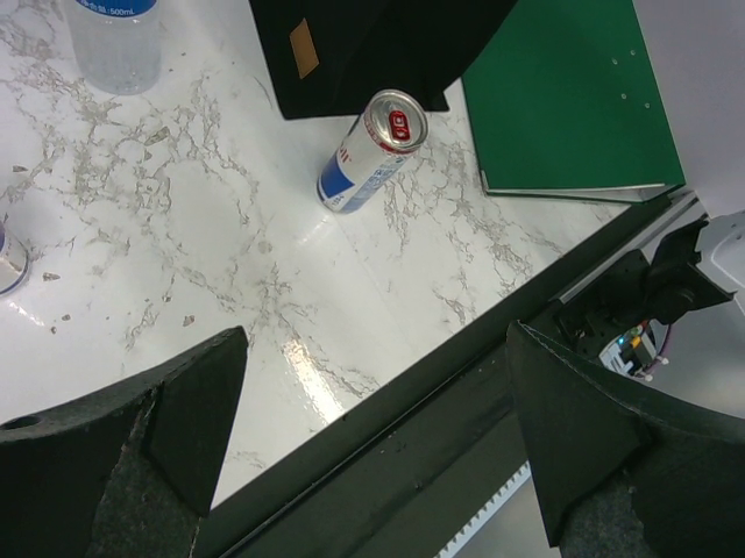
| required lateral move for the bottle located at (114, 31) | left |
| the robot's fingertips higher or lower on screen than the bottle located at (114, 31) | lower |
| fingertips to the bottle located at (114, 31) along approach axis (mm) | 272 |
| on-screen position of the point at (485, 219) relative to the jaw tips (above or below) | above |
